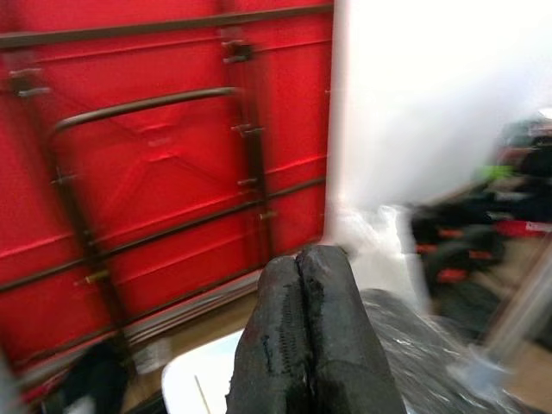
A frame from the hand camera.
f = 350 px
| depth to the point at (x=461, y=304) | 0.998 m. |
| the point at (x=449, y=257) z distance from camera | 1.012 m. |
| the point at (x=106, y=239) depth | 0.708 m. |
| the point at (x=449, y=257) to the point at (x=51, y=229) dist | 0.993 m. |
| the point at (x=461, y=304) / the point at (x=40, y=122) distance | 1.083 m. |
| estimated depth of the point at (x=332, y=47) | 0.790 m. |
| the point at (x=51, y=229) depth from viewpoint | 0.644 m. |
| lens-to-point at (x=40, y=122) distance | 0.542 m. |
